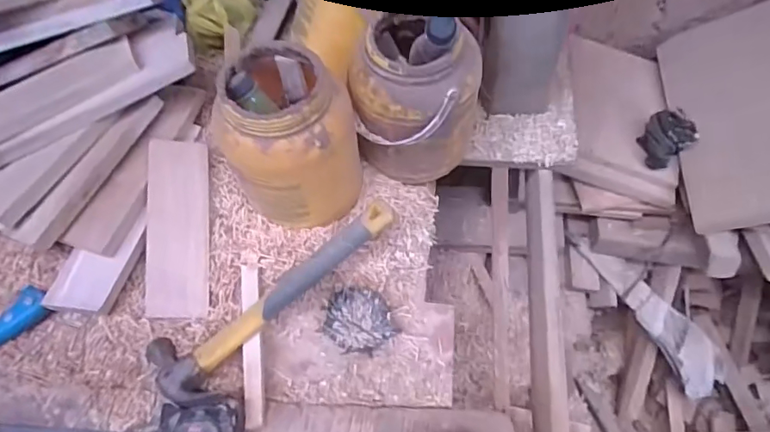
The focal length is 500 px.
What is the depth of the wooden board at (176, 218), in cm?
63.4
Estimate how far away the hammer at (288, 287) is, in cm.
59.5
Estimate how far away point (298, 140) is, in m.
0.534
